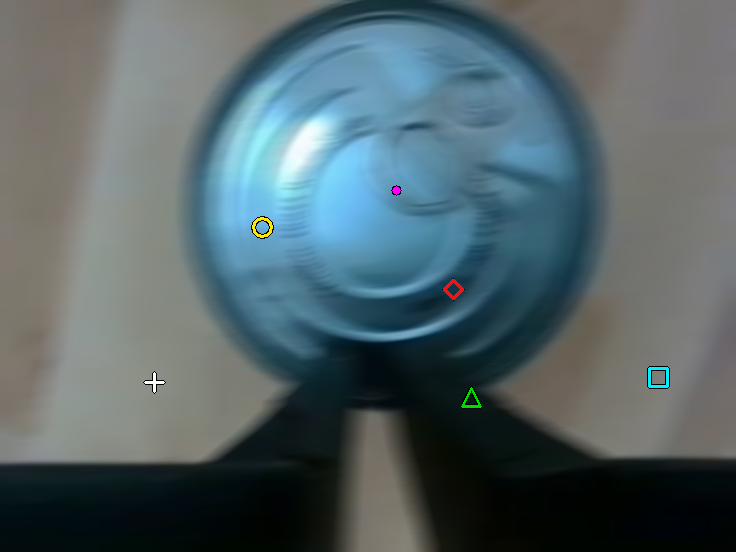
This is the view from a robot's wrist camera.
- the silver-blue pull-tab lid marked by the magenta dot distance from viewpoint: 10.5 cm
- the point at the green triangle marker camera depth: 7.8 cm
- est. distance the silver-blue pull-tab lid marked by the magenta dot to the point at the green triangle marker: 4.7 cm
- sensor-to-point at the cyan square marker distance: 12.4 cm
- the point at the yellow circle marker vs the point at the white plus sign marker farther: the point at the white plus sign marker
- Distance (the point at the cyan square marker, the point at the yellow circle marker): 10.0 cm
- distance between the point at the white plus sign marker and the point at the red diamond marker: 9.0 cm
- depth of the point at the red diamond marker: 10.6 cm
